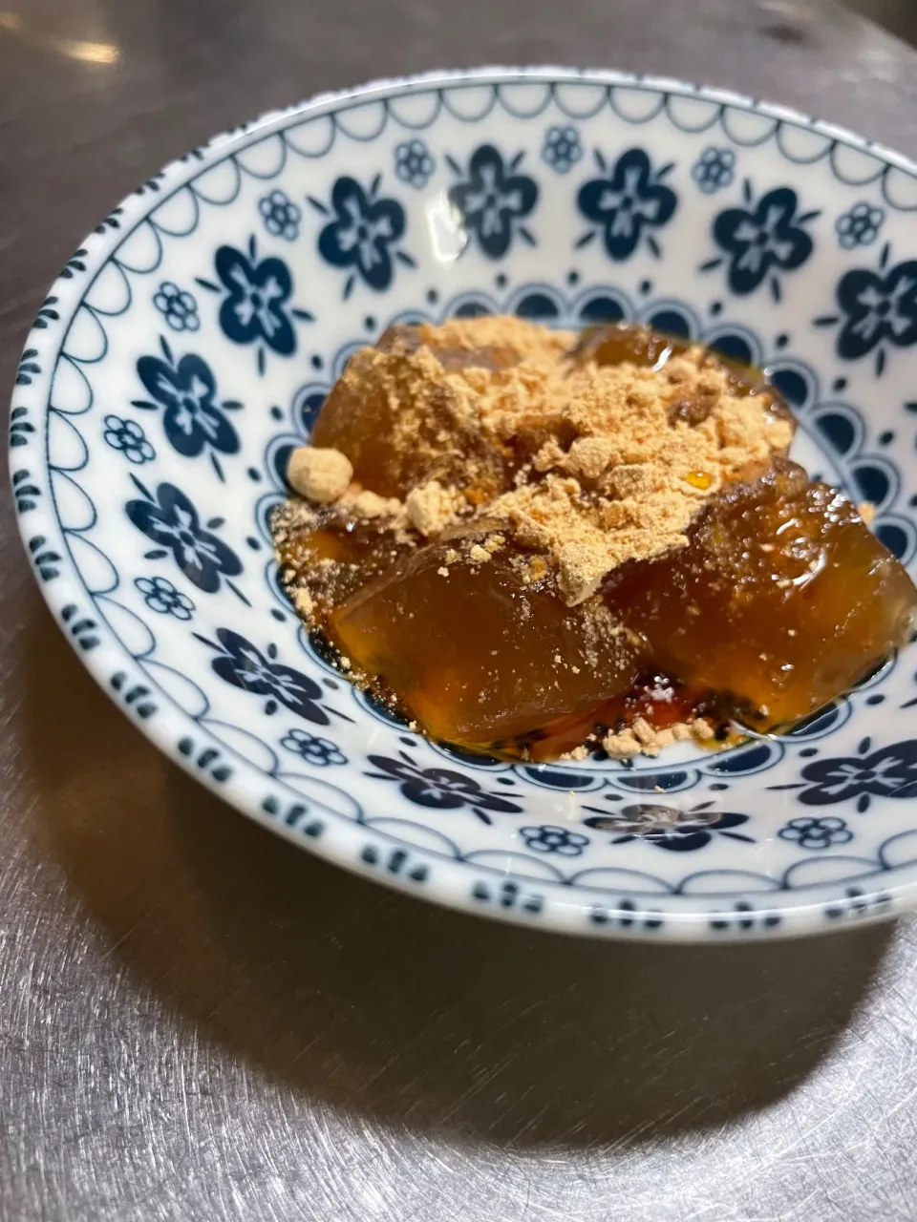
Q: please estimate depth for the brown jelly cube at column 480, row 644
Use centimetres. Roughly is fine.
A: 15 cm
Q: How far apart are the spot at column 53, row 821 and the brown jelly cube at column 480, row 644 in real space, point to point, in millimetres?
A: 55 mm
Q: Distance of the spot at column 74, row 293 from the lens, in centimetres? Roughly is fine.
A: 15 cm
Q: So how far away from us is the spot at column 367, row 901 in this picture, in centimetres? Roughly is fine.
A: 15 cm
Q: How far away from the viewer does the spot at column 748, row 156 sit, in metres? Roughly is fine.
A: 0.19 m
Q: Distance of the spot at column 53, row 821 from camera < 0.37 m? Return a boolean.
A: true
